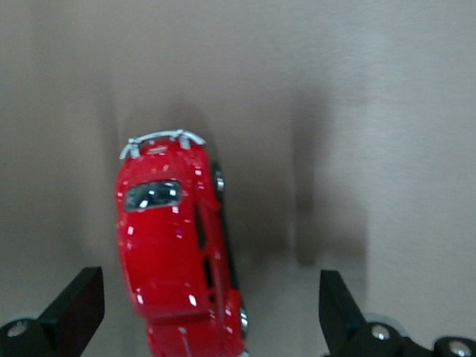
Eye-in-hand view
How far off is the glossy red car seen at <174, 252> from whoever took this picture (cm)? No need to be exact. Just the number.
13
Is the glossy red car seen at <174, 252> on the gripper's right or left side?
left
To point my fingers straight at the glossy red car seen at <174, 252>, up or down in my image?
up
